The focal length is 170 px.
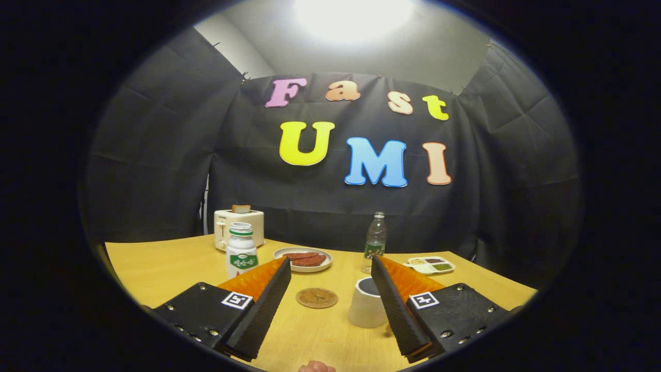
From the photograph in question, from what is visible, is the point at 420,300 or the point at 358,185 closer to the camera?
the point at 420,300

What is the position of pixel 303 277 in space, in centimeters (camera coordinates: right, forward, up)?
(-9.3, 42.7, -28.1)

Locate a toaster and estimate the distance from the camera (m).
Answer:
(227,221), 0.486 m

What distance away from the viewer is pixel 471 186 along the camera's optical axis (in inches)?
30.34

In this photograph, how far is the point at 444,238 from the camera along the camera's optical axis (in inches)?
31.66

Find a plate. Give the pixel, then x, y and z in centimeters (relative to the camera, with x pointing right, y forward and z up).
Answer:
(300,269), at (-10.4, 44.7, -26.3)

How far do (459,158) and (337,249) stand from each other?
0.962 metres

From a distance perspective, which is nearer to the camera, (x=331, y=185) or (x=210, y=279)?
(x=210, y=279)

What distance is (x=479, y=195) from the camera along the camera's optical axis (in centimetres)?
74.2

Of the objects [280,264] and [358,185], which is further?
[358,185]

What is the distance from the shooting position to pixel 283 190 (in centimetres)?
90.7

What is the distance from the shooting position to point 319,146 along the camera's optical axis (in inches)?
36.82

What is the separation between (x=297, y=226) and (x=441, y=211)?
2.686ft

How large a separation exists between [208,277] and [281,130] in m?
0.960

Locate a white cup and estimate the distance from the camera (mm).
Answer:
(366, 310), 202 mm

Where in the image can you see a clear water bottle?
(375, 240)

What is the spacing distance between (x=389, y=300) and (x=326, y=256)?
0.545m

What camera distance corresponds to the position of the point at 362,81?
0.988m

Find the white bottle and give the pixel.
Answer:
[241,250]

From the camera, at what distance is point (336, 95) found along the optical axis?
979 millimetres

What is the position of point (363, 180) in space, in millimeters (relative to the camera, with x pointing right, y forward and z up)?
(151, 902, 74)

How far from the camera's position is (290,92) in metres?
0.984

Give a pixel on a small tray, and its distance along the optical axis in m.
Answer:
[431, 265], 0.482 m
